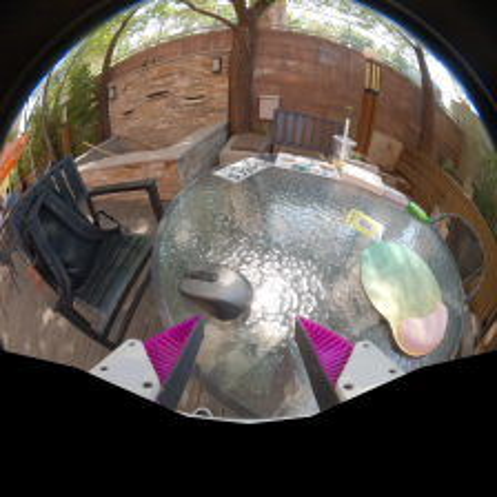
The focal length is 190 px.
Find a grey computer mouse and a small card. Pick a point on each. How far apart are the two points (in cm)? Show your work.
Grey computer mouse: pixel (222, 291), depth ≈ 21.2 cm
Small card: pixel (356, 220), depth ≈ 38.0 cm
Difference across the image ≈ 28.7 cm
Depth difference = 38.0 - 21.2 = 16.8 cm
Distance = √(difference across the image² + depth difference²) = √(28.7² + 16.8²) = 33.3 cm
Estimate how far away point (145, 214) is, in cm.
163.3
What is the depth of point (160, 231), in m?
0.32
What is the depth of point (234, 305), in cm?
20.7
